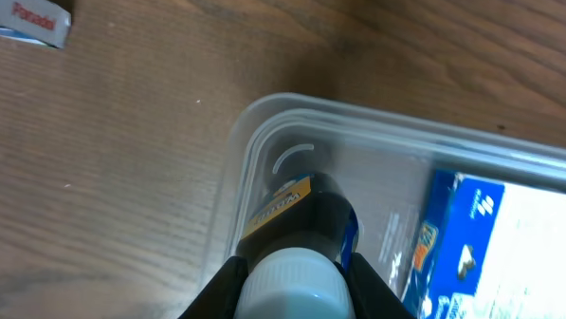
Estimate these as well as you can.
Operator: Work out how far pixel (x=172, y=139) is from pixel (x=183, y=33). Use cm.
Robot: 6.7
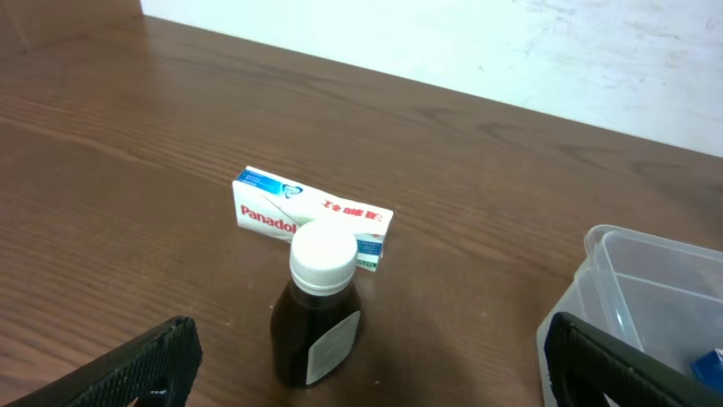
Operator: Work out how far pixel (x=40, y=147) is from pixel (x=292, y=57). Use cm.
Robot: 36.0
